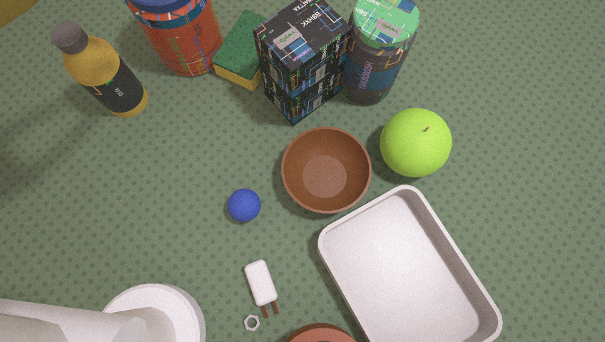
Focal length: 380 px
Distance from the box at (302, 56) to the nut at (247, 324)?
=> 29.3 cm
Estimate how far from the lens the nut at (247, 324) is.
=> 41.8 cm
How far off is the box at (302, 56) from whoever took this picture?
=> 36.7 cm
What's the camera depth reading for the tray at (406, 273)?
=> 44.0 cm
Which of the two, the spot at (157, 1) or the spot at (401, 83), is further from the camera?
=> The spot at (401, 83)
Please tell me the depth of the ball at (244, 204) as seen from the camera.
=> 42.4 cm
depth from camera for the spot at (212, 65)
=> 50.6 cm
